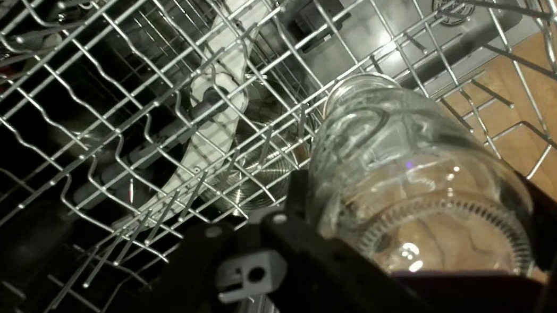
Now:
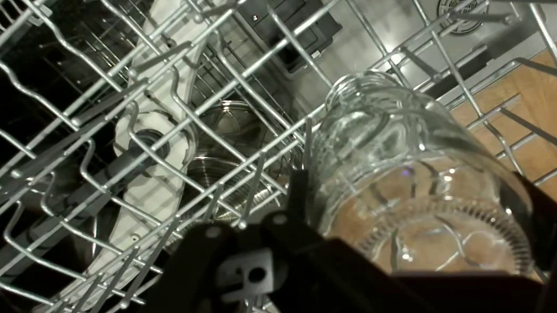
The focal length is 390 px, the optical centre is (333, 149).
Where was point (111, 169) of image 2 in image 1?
[194, 112]
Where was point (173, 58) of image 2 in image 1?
[242, 34]
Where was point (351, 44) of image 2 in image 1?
[358, 30]
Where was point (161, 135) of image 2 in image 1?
[227, 91]
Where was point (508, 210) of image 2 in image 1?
moved
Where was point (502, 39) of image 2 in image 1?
[485, 31]
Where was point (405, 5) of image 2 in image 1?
out of view
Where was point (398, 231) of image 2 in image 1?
moved
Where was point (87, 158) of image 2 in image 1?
[178, 103]
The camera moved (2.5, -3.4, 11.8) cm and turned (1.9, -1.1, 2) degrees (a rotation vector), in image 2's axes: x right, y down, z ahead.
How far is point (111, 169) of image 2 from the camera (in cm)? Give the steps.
In image 1: (194, 112)
Lens distortion: small
Without the rotation = (194, 112) rotated by (-1.9, 1.1, -2) degrees = (202, 130)
Shift in x = 202 - 111 = 91 px
Pixels from centre = 202 - 333 = -131 px
Depth = (focal length * move right - pixels from centre * move ahead) / shift = (390 * 2.5 - (-131) * 11.8) / 91 = (975 - (-1545.8)) / 91 = 2520.8 / 91 = 27.7 cm
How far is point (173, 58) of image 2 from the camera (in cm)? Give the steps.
In image 1: (242, 34)
Lens distortion: small
Without the rotation = (242, 34) rotated by (-1.9, 1.1, -2) degrees = (247, 51)
Shift in x = 247 - 173 = 74 px
Pixels from centre = 247 - 333 = -86 px
Depth = (focal length * move right - pixels from centre * move ahead) / shift = (390 * 2.5 - (-86) * 11.8) / 74 = (975 - (-1014.8)) / 74 = 1989.8 / 74 = 26.9 cm
